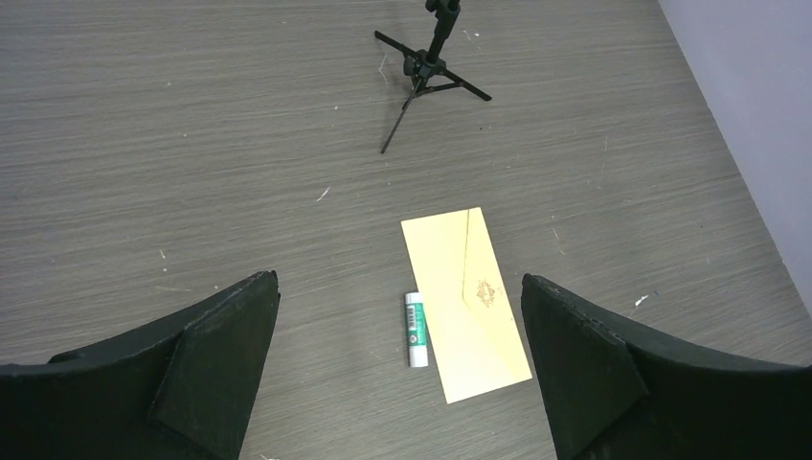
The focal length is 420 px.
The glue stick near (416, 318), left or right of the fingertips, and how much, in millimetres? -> right 14
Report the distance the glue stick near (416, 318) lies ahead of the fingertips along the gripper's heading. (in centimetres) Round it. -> 14
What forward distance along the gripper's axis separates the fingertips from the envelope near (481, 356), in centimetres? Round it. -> 12
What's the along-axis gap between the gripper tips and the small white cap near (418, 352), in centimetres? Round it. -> 11
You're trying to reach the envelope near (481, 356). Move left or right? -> right
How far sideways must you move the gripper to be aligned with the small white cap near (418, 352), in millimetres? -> right 17
